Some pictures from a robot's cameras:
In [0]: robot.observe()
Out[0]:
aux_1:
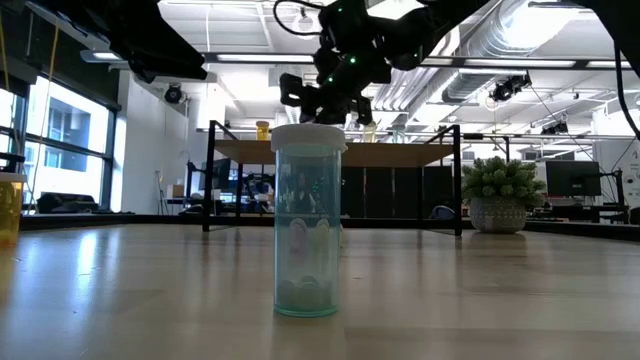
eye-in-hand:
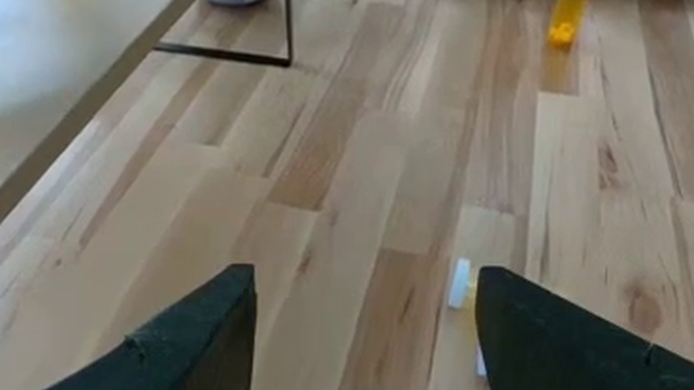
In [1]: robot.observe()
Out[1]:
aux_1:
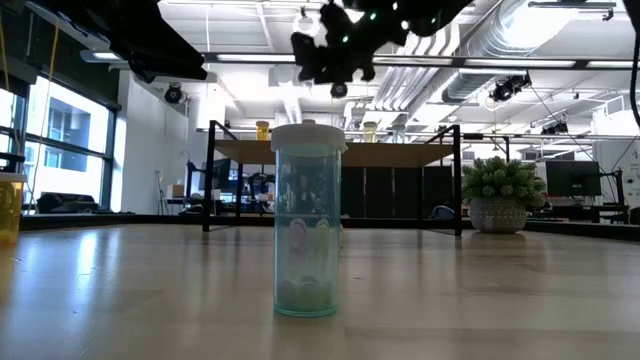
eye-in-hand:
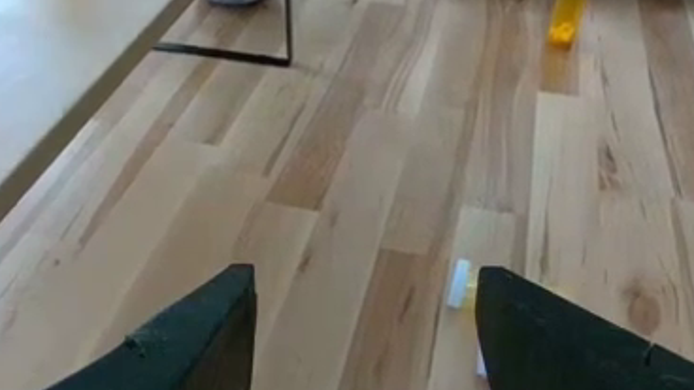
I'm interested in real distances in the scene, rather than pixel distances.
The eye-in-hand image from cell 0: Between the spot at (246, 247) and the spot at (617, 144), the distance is 27.8 cm.
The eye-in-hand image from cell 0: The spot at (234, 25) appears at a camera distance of 57.2 cm.
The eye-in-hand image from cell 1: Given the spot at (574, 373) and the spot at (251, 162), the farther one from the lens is the spot at (251, 162).
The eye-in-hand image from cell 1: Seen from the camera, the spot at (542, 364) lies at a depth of 8.4 cm.
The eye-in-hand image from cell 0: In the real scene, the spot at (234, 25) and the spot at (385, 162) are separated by 23.4 cm, point to point.
